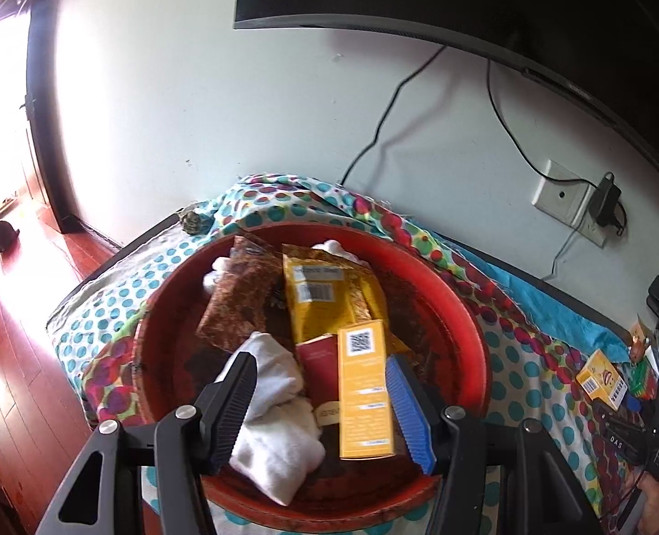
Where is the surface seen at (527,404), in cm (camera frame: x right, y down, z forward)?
(22.2, 14.7, 22.4)

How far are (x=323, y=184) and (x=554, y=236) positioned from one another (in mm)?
415

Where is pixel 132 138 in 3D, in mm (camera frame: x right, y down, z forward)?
(-605, -413, 645)

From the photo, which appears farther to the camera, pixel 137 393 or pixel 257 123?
pixel 257 123

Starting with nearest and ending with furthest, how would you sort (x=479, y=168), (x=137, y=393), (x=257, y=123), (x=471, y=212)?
(x=137, y=393) < (x=479, y=168) < (x=471, y=212) < (x=257, y=123)

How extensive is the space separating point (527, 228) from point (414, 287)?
0.257 meters

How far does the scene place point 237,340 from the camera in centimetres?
20.3

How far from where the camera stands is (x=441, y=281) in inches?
11.94

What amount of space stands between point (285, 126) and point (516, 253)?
1.564 feet

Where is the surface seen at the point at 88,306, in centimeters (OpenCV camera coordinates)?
(-48.2, 7.0, 40.2)

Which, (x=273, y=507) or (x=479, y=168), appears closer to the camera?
(x=273, y=507)

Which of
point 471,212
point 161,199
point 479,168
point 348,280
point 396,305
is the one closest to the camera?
point 348,280

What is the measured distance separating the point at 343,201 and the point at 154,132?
0.598m

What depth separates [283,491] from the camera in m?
0.127

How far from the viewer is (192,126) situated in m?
0.544

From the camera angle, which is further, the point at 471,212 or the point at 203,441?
the point at 471,212

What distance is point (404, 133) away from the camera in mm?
399

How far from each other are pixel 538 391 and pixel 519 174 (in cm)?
31.7

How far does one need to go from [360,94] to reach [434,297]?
33.1 cm

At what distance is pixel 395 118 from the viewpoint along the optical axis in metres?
0.391

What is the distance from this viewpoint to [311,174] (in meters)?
0.506

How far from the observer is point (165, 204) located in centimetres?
74.4

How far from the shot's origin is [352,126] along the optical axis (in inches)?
16.78
